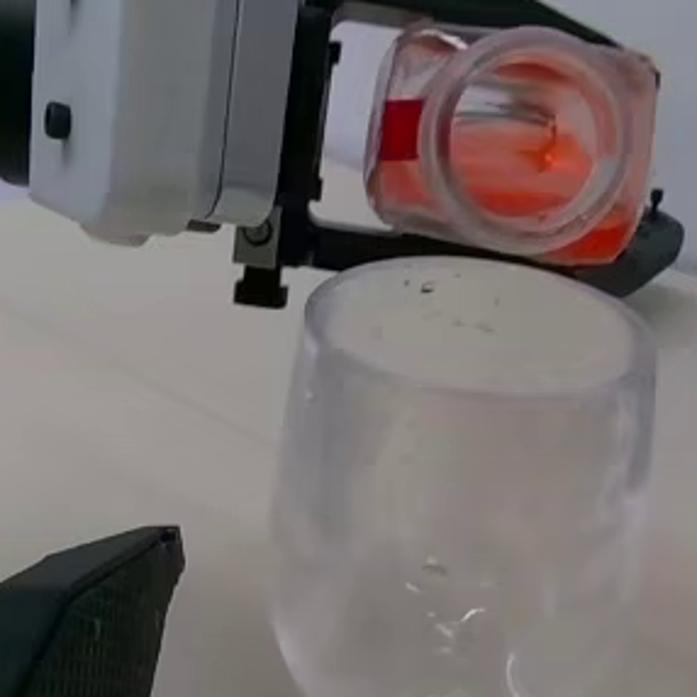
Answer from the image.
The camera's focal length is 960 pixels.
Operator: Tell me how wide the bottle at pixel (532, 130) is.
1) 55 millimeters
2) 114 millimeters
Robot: 1) 55 millimeters
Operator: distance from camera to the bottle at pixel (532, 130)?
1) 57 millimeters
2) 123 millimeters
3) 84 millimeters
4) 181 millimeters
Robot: 4) 181 millimeters
